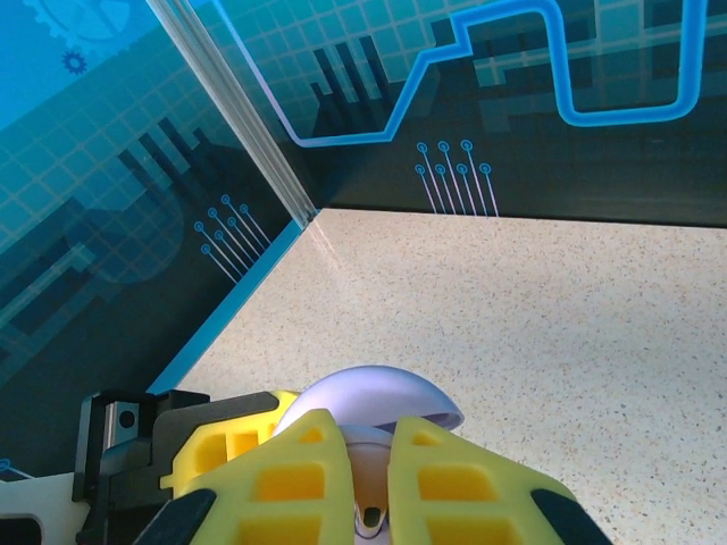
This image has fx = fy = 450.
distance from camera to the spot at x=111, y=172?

Approx. 67.6 cm

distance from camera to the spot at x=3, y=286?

Approx. 59.3 cm

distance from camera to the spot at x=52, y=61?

Approx. 60.3 cm

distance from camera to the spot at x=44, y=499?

Approx. 13.1 cm

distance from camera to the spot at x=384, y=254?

Approx. 72.9 cm

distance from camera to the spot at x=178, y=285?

Approx. 78.2 cm

